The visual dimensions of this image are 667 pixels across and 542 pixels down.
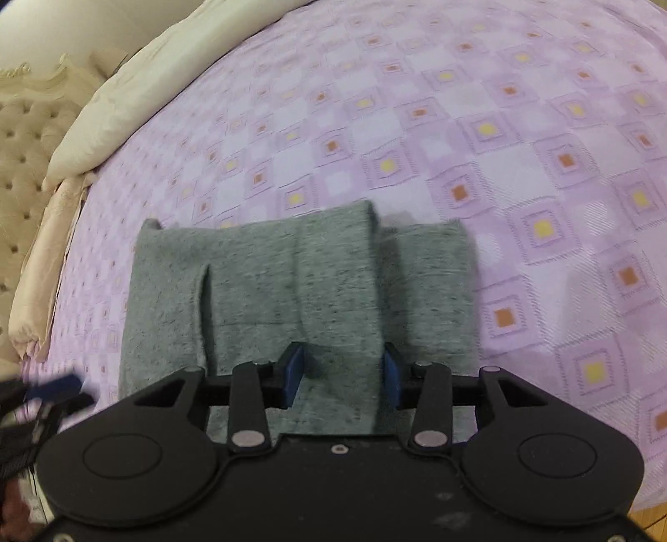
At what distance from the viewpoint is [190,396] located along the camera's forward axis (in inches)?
2.78

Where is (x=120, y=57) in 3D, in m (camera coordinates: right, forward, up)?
(-1.186, 1.003, 1.193)

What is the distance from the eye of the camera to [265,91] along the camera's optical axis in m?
0.38

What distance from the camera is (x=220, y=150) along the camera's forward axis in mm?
366

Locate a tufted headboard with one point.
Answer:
(25, 138)

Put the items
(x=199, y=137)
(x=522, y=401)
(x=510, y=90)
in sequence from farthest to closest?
(x=199, y=137) > (x=510, y=90) > (x=522, y=401)

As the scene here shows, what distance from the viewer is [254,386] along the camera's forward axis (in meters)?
0.08

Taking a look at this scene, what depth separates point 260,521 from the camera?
35mm

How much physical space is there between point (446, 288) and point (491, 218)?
2.66 inches

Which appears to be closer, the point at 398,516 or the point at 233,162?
the point at 398,516

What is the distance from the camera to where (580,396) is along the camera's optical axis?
0.12 meters

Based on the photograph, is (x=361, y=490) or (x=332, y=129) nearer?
(x=361, y=490)

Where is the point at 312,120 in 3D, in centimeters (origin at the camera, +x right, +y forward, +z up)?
(-2.7, 29.8, 16.8)

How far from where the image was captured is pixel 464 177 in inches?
7.88

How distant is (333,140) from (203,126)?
298mm

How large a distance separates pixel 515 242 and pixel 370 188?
0.12m

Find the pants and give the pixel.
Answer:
[259, 292]

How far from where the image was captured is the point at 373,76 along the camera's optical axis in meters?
0.29

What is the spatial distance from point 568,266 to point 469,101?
16.8cm
